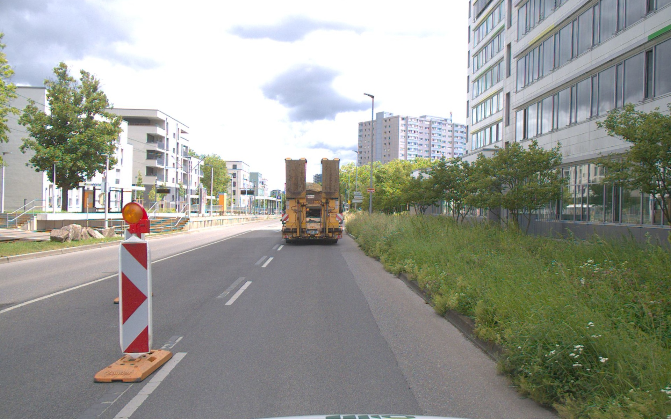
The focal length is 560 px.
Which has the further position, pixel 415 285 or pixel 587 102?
pixel 587 102

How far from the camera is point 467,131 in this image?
257ft

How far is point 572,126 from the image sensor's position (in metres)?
29.4

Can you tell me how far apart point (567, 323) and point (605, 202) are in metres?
24.2

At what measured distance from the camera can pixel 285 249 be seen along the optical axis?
852 inches

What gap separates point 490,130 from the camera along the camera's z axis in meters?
67.7

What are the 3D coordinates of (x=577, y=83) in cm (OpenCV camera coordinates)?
(1220, -605, 2914)

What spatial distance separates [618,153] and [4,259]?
613 inches

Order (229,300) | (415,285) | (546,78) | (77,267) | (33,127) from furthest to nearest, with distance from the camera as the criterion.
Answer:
(33,127), (546,78), (77,267), (415,285), (229,300)

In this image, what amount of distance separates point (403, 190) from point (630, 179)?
27209 mm

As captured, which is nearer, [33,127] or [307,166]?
[307,166]

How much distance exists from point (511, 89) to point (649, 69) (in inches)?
652

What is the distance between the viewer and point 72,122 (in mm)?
50917

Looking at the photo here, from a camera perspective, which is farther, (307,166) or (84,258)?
(307,166)

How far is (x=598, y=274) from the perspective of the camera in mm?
6773

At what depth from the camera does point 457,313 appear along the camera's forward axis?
7.72m

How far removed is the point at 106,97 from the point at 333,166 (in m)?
38.9

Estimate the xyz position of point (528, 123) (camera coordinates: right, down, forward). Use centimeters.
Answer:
(1195, -502, 3591)

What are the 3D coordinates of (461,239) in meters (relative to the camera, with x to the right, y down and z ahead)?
(3.44, 0.89, 16.05)

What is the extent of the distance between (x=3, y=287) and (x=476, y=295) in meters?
9.11

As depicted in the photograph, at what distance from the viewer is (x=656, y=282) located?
637 cm

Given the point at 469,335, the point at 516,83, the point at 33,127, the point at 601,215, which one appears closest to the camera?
the point at 469,335

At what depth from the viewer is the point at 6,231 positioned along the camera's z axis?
33.8m
